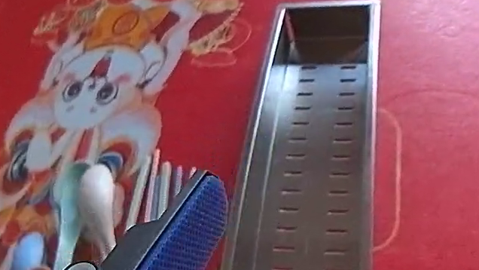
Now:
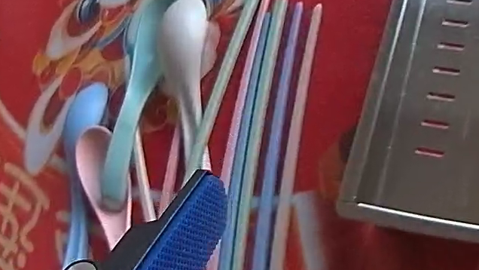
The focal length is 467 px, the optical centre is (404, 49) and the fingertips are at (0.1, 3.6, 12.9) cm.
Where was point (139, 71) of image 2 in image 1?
[67, 223]
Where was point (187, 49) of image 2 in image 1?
[101, 206]
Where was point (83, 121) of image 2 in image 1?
[26, 262]
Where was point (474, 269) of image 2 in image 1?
out of view
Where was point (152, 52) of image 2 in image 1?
[75, 208]
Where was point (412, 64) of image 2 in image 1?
[263, 208]
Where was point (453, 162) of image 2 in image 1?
out of view
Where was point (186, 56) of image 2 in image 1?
[101, 211]
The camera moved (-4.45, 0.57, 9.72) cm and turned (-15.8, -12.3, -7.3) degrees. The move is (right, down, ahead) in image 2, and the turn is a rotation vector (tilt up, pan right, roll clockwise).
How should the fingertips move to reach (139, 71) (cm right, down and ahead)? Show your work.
Match in image 1: (67, 223)
Lens distortion: too large to triangulate
Depth by eye ≈ 26.8 cm
Right of the camera ≈ -17.2 cm
Down from the camera ≈ 1.4 cm
From the fingertips = (right, down, depth) − fingertips = (-17.2, 1.4, 26.8) − (0.1, 3.6, 12.9) = (-17.3, -2.2, 13.9) cm
Is that point where the fingertips would close? no
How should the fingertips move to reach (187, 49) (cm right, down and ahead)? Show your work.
Match in image 1: (101, 206)
Lens distortion: too large to triangulate
Depth by eye ≈ 26.3 cm
Right of the camera ≈ -13.2 cm
Down from the camera ≈ 0.0 cm
From the fingertips = (right, down, depth) − fingertips = (-13.2, 0.0, 26.3) − (0.1, 3.6, 12.9) = (-13.3, -3.6, 13.4) cm
Is that point where the fingertips would close? no
